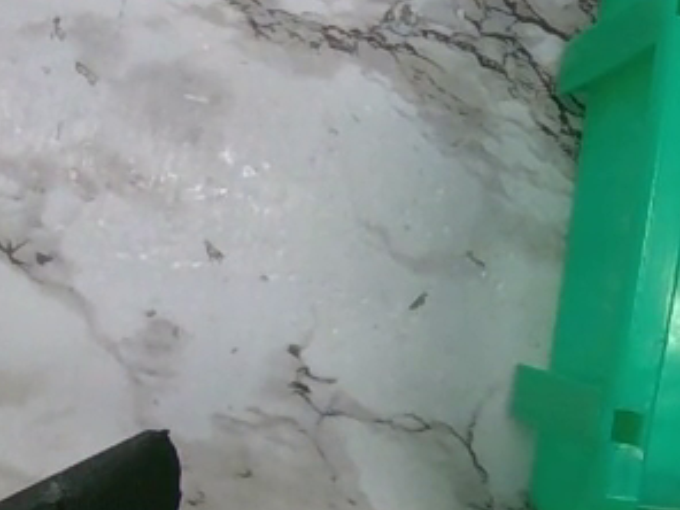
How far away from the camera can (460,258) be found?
27.5cm

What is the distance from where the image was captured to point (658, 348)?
196mm

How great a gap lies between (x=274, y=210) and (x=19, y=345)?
0.235ft

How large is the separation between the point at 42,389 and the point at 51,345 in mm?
11

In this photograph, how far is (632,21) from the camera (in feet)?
0.720

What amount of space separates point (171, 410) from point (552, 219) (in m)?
0.115

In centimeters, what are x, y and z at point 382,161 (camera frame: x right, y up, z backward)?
(1.3, 2.5, -27.4)

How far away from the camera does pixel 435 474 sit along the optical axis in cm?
27.2

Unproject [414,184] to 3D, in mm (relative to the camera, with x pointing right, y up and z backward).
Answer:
(21, 19, -274)

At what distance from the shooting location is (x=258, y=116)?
271 millimetres

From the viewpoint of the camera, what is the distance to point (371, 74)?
0.900 ft

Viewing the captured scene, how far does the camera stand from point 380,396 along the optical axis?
0.890 feet

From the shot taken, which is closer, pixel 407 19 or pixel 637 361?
pixel 637 361

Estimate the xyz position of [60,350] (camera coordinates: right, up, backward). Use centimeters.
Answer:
(-6.8, -2.5, -26.5)

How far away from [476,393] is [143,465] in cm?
14.9

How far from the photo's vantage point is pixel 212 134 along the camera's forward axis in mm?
270

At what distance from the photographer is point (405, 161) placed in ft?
0.900

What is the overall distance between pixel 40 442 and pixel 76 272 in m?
0.044

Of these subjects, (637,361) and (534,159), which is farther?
(534,159)

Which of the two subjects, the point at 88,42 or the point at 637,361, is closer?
the point at 637,361

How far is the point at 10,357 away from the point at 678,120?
0.564 ft
